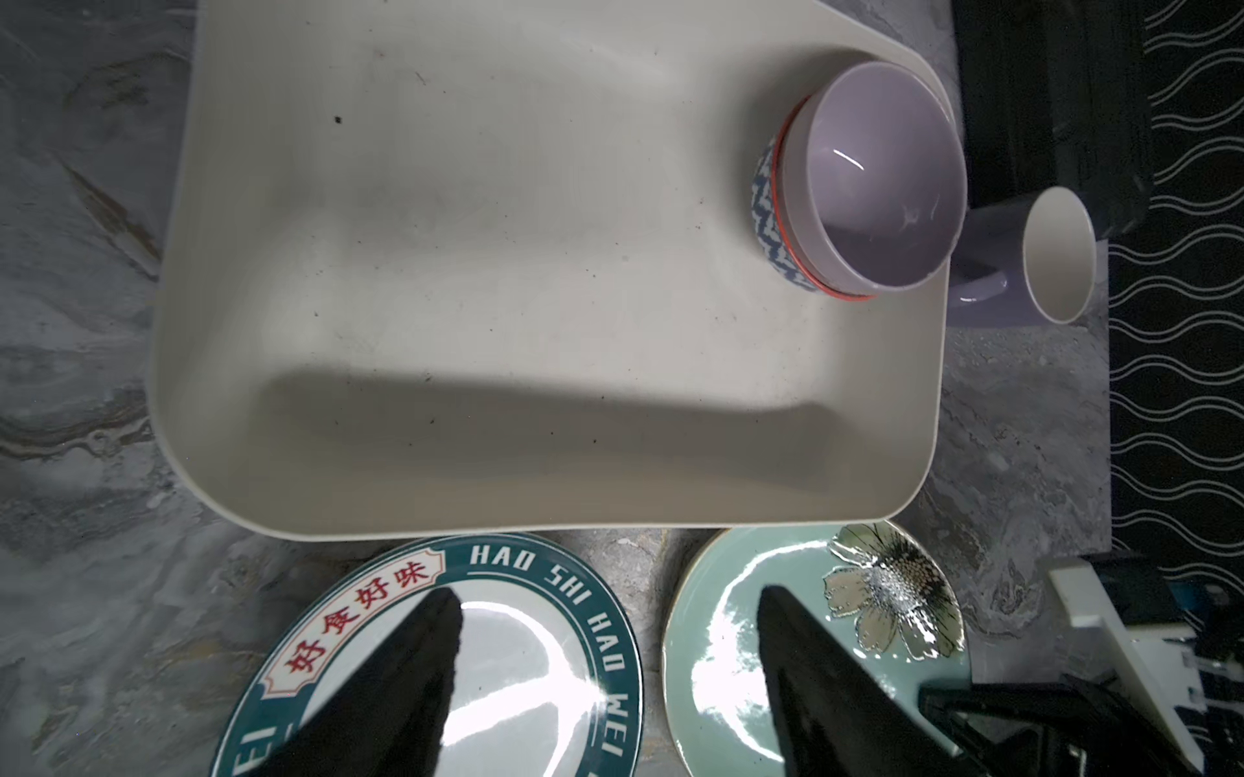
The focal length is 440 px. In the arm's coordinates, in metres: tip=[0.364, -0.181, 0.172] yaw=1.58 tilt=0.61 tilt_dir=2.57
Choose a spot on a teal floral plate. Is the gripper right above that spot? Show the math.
Teal floral plate: pixel (862, 575)
Spot straight below the gripper: (504, 472)
Offset right in the picture ≈ 0.241 m
Offset up in the picture ≈ -0.080 m
Picture right, in the arm's axes = (cos(yaw), sin(yaw)) = (cos(1.58), sin(1.58)) = (-0.009, 1.000)
Picture up, in the arm's axes = (-sin(yaw), cos(yaw)) = (-1.000, -0.009)
Move = offset right × picture right + offset up × picture up = 0.241 × (-0.009, 1.000) + (-0.080) × (-1.000, -0.009) = (0.078, 0.242) m
Target = tip + move = (0.364, -0.181) + (0.078, 0.242) = (0.442, 0.061) m
Distance to move = √(0.078² + 0.242²) = 0.254 m
Lined up (within 0.02 m)? 0.254 ≥ 0.02, so no
